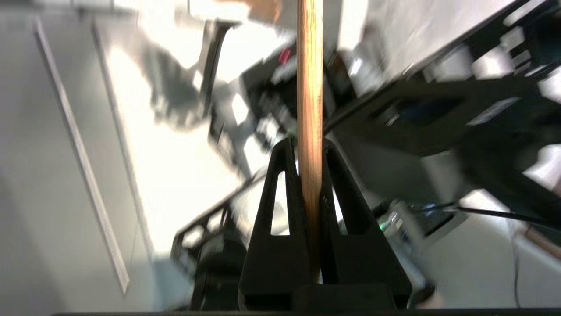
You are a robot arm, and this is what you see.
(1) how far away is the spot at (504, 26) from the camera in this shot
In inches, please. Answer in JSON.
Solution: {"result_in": 18.0}
